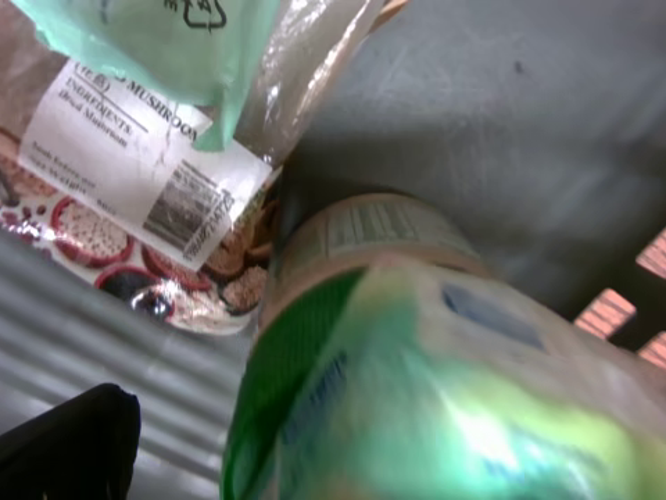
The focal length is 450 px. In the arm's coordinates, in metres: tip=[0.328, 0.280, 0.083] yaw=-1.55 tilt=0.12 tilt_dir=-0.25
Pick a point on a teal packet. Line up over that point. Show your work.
Teal packet: at (185, 46)
Where the gripper would land: (340, 288)
Offset right in the image ≈ -0.028 m
Offset up in the image ≈ 0.071 m
Image right, in the arm's axes = (cos(yaw), sin(yaw)) = (cos(-1.55), sin(-1.55)) = (0.021, -1.000)
Image up, in the arm's axes = (-sin(yaw), cos(yaw)) = (1.000, 0.021)
Move = offset right × image right + offset up × image up = -0.028 × (0.021, -1.000) + 0.071 × (1.000, 0.021) = (0.070, 0.029) m
Target = tip + move = (0.328, 0.280) + (0.070, 0.029) = (0.398, 0.309) m
Length of the move = √(0.070² + 0.029²) = 0.076 m
Lined up to begin with (within 0.02 m)? 0.076 ≥ 0.02, so no
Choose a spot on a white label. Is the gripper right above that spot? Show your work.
White label: at (111, 136)
Where the gripper would land: (340, 288)
Offset right in the image ≈ -0.051 m
Offset up in the image ≈ 0.053 m
Image right, in the arm's axes = (cos(yaw), sin(yaw)) = (cos(-1.55), sin(-1.55)) = (0.021, -1.000)
Image up, in the arm's axes = (-sin(yaw), cos(yaw)) = (1.000, 0.021)
Move = offset right × image right + offset up × image up = -0.051 × (0.021, -1.000) + 0.053 × (1.000, 0.021) = (0.052, 0.052) m
Target = tip + move = (0.328, 0.280) + (0.052, 0.052) = (0.380, 0.332) m
Length of the move = √(0.052² + 0.052²) = 0.074 m
Lined up (within 0.02 m)? 0.074 ≥ 0.02, so no
